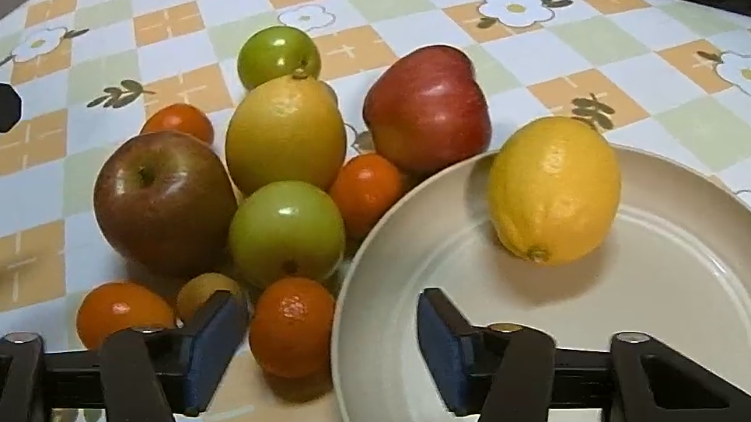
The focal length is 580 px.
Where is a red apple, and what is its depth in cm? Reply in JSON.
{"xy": [425, 111], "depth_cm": 24.6}
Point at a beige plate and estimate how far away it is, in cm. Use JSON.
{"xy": [689, 269], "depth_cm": 21.3}
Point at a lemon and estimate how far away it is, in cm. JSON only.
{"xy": [555, 181], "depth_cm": 20.6}
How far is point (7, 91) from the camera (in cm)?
19.7
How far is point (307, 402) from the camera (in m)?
0.208
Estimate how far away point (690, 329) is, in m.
0.194
